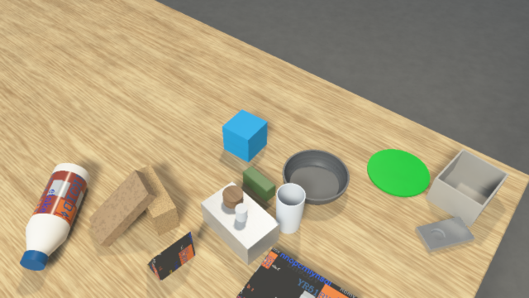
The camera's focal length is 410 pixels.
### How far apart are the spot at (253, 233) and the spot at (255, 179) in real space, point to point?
Approximately 106 mm.

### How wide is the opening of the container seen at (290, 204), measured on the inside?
Approximately 37 mm.

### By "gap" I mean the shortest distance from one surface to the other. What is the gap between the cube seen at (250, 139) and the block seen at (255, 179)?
Approximately 30 mm.

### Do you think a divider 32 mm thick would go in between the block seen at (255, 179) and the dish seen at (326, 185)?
No.

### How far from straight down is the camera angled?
Approximately 44 degrees.

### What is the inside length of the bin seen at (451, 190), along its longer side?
Approximately 82 mm.

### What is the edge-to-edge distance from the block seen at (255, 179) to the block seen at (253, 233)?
Approximately 32 mm.

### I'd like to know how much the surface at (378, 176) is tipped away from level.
Approximately 0 degrees.

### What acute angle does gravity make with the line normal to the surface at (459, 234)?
Approximately 0 degrees.

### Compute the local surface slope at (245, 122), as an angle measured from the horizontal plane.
Approximately 0 degrees.

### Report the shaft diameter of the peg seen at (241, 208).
Approximately 16 mm.

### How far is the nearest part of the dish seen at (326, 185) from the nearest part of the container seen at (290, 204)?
Approximately 15 mm.

